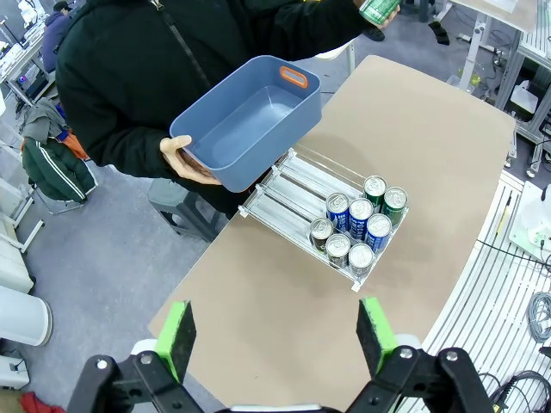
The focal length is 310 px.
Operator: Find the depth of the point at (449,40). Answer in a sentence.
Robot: Looking through the camera, the point at (449,40) is about 85.9 in away.
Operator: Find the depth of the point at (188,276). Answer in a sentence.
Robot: Looking through the camera, the point at (188,276) is about 32.0 in away.
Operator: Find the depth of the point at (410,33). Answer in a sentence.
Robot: Looking through the camera, the point at (410,33) is about 90.0 in away.
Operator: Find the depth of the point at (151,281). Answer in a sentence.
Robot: Looking through the camera, the point at (151,281) is about 71.2 in away.
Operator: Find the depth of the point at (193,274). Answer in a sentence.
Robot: Looking through the camera, the point at (193,274) is about 32.0 in away.
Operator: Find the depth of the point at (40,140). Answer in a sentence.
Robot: Looking through the camera, the point at (40,140) is about 63.1 in away.
